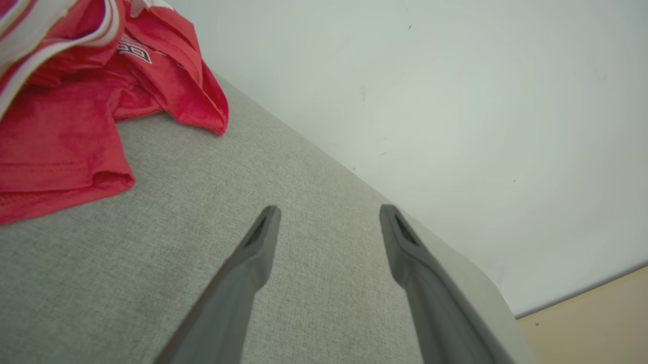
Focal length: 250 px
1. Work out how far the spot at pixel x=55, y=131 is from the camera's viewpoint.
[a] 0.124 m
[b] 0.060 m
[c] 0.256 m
a
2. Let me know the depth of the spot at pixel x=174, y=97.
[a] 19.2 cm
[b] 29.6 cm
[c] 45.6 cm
a
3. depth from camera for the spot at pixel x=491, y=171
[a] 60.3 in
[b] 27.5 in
b
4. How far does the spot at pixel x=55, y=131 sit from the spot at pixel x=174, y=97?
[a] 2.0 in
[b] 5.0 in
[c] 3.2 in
c
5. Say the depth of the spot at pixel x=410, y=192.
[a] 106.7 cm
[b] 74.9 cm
b
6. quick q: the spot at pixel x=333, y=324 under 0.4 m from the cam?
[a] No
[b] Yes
b
